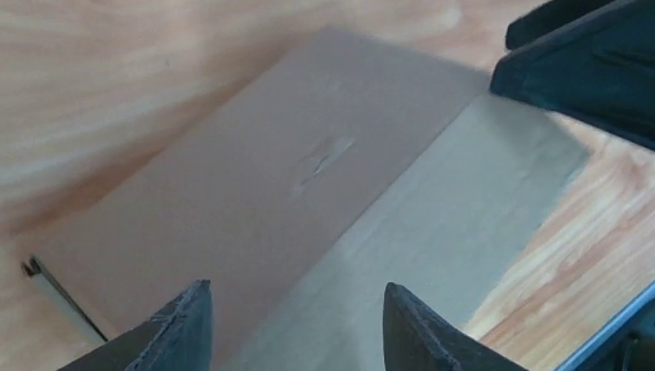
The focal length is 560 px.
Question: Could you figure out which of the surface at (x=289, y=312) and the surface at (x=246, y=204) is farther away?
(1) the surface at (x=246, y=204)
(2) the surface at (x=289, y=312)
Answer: 1

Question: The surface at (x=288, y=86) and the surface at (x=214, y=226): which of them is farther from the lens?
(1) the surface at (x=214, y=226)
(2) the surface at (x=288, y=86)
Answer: 2

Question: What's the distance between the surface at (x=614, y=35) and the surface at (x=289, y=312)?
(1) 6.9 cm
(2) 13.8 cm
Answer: 2

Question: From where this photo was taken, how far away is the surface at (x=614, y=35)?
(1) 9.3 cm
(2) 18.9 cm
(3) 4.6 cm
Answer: 2

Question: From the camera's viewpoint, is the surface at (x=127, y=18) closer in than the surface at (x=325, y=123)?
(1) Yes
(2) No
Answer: 2

